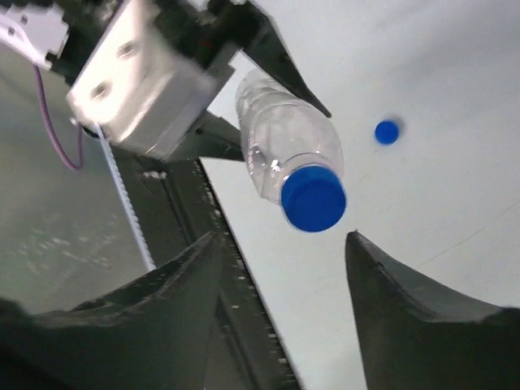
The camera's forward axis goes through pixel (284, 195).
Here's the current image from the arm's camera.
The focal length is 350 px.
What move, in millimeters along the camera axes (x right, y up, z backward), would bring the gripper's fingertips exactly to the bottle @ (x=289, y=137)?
(4, 48, -36)
